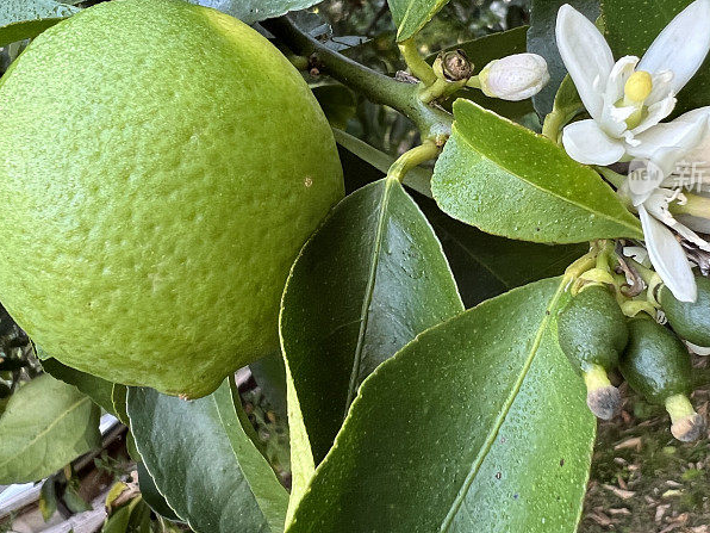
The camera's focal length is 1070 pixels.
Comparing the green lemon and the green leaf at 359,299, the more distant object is the green leaf.
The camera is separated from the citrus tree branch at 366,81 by 235 millimeters.
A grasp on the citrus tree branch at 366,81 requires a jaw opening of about 5 millimeters.
